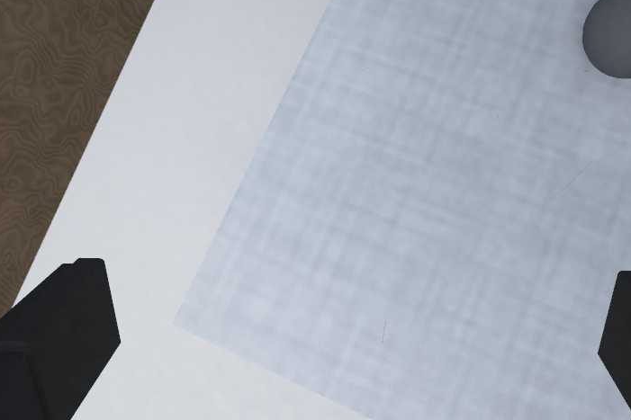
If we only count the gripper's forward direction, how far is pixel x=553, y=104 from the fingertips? 14.8cm.
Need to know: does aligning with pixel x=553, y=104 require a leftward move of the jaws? No.
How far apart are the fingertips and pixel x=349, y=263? 12.6cm.
